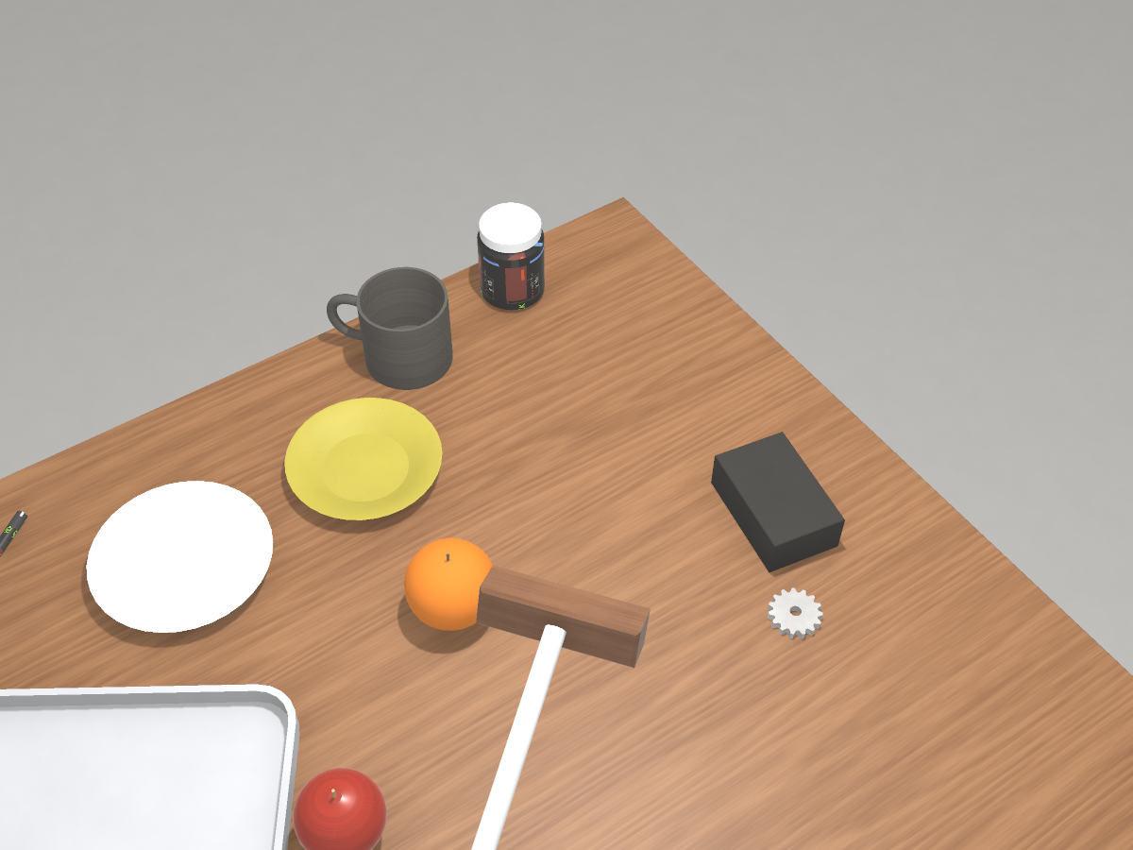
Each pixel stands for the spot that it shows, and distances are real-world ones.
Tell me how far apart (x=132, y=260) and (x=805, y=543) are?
2001 mm

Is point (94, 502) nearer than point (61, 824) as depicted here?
No

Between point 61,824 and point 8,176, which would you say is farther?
point 8,176

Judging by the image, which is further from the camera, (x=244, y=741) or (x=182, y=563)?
(x=182, y=563)

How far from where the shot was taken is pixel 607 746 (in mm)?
1095

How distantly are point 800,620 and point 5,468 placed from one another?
177.0 cm

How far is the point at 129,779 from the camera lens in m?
1.071

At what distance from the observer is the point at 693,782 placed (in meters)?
1.076

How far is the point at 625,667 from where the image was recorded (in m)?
1.141

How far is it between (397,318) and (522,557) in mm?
307

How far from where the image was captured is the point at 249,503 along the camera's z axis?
48.22 inches

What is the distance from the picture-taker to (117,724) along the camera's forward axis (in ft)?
3.614

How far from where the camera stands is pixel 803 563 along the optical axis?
1209 millimetres

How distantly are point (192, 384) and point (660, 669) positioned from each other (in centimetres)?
167.2

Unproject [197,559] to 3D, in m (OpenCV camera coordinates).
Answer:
(-0.323, 0.118, 1.203)

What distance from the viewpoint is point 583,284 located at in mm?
1432

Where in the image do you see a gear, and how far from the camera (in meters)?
(791, 621), 1.162 meters

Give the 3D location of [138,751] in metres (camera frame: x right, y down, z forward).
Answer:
(-0.338, 0.258, 1.087)

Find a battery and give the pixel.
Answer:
(11, 530)
